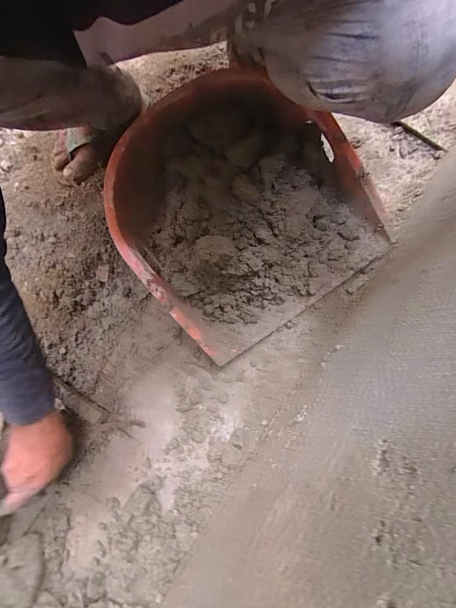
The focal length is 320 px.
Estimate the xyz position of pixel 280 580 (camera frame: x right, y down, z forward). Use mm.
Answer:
(38, 199, 229)

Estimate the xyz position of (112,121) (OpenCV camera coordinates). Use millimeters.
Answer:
(-228, -361, 628)

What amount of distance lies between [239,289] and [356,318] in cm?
19.1

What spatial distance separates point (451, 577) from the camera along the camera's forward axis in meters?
0.126

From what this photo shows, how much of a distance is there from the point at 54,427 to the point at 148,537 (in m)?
0.233

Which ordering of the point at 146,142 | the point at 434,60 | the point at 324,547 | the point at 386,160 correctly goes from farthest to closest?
the point at 386,160
the point at 146,142
the point at 434,60
the point at 324,547

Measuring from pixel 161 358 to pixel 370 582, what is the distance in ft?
1.502

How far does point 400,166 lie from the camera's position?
2.117 ft

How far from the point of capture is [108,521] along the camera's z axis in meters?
0.517

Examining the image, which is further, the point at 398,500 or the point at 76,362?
the point at 76,362

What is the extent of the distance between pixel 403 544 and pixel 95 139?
2.463 feet

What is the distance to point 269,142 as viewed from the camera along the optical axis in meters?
0.527

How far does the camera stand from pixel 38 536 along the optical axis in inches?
19.75

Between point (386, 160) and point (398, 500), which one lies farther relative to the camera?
point (386, 160)

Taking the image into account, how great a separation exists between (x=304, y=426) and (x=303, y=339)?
0.667 feet

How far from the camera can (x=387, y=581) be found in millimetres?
150

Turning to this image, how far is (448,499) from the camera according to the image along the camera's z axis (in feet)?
0.487

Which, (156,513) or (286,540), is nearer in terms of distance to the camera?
(286,540)

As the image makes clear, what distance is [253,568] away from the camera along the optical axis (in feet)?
0.895

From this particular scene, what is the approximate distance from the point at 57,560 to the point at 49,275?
0.484 meters

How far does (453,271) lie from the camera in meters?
0.297

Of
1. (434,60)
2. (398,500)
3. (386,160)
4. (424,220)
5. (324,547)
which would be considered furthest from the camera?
(386,160)

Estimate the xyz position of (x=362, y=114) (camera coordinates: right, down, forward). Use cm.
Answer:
(15.4, -21.8, 36.5)
